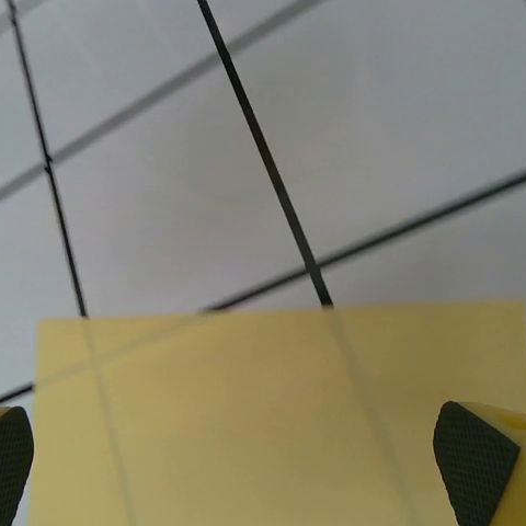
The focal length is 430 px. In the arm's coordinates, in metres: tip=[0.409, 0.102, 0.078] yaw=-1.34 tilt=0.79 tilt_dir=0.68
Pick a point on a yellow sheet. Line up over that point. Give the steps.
Yellow sheet: pixel (239, 419)
Going straight down, the gripper lands at: (303, 404)
Error right in the image ≈ -0.023 m
Error up in the image ≈ -0.006 m
Image right, in the arm's axes = (cos(yaw), sin(yaw)) = (cos(-1.34), sin(-1.34)) = (0.229, -0.973)
Image up, in the arm's axes = (-sin(yaw), cos(yaw)) = (0.973, 0.229)
Move = error right × image right + error up × image up = -0.023 × (0.229, -0.973) + (-0.006) × (0.973, 0.229) = (-0.011, 0.021) m
Goal = tip + move = (0.409, 0.102) + (-0.011, 0.021) = (0.398, 0.123) m
Length of the move = √((-0.011)² + 0.021²) = 0.024 m
Lined up before the move (within 0.02 m)? 0.024 ≥ 0.02, so no
